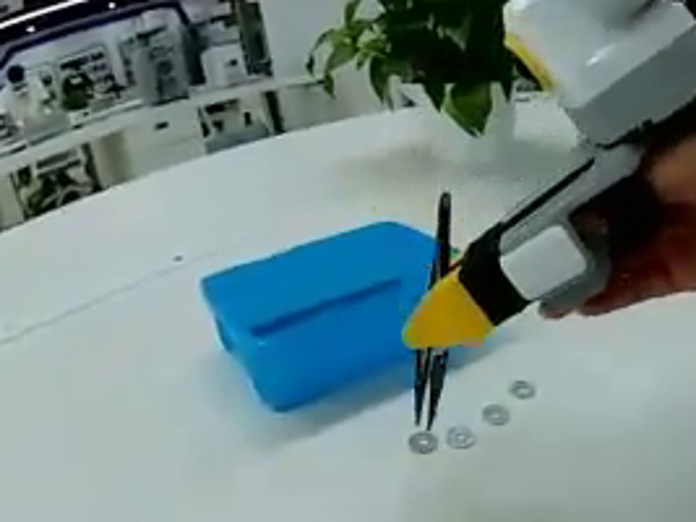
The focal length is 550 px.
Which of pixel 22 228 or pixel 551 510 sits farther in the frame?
pixel 22 228

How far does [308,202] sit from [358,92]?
2388 millimetres

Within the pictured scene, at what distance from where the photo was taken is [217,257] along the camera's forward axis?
22.72 inches

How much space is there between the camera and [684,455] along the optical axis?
24.9 cm

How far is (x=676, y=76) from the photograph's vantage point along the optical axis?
0.528 feet

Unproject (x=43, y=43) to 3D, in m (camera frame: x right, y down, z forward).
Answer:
(-2.879, -2.387, 4.645)

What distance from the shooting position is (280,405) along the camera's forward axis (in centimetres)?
31.8

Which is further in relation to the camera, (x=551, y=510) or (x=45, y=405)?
(x=45, y=405)

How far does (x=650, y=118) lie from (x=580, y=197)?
41mm

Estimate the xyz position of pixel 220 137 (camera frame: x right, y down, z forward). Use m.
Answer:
(-0.843, -0.878, 3.672)

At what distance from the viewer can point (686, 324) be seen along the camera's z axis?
1.201ft

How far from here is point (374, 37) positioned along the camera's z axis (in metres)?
0.728

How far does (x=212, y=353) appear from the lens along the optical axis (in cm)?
39.6

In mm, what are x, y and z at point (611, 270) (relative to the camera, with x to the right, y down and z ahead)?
(106, -2, 206)

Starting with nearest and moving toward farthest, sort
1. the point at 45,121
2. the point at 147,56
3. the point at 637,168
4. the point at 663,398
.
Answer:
the point at 637,168, the point at 663,398, the point at 147,56, the point at 45,121

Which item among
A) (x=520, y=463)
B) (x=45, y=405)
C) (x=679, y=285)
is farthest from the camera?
(x=45, y=405)

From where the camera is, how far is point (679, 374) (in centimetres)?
31.3

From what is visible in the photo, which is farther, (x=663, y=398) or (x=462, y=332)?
(x=663, y=398)

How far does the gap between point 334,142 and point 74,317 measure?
2.162ft

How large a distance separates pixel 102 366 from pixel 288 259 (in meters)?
0.170

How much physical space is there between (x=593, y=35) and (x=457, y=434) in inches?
8.41

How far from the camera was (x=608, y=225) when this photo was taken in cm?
19.7

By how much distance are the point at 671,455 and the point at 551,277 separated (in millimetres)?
146
